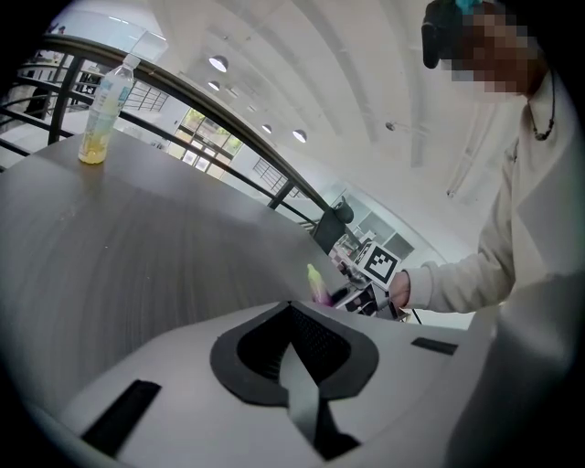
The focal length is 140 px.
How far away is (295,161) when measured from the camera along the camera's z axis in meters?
5.489

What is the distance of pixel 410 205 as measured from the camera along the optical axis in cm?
254.5

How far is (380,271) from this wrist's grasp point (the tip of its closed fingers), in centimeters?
17.9

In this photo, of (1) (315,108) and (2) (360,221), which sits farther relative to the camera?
(2) (360,221)

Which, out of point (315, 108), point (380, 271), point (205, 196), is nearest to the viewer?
point (380, 271)

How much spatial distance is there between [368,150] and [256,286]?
482.9 centimetres

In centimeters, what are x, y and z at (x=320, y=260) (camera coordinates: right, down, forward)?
(16.7, 14.8, 70.9)

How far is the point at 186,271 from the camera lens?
175 millimetres

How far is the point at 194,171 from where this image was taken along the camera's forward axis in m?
0.429

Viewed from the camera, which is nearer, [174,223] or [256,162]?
[174,223]

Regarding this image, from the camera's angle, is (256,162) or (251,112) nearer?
(251,112)

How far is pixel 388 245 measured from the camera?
4.100 metres

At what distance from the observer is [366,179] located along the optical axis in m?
3.393

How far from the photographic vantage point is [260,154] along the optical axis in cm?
67.6

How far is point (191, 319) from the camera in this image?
0.424 feet

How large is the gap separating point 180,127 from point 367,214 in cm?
883.9

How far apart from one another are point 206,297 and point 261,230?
0.331 m

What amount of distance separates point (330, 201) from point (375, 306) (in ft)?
18.089

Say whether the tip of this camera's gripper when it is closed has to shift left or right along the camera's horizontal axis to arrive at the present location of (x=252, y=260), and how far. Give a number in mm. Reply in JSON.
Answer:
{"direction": "left", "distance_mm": 95}

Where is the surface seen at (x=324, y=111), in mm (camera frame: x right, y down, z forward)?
(1146, -3852, 3461)

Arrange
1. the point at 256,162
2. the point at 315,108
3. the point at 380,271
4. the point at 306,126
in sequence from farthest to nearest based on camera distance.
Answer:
1. the point at 256,162
2. the point at 306,126
3. the point at 315,108
4. the point at 380,271

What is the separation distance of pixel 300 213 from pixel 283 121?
6753 mm

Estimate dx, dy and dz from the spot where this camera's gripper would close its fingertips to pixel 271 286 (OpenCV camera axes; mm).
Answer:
(-46, 68, 184)

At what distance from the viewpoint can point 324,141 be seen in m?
4.614

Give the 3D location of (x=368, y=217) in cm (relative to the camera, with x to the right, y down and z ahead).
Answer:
(297.4, -55.9, 468.6)

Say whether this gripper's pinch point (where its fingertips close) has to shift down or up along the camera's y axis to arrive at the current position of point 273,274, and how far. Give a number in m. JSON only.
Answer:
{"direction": "down", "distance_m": 0.053}

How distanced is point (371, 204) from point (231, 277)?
531.1cm
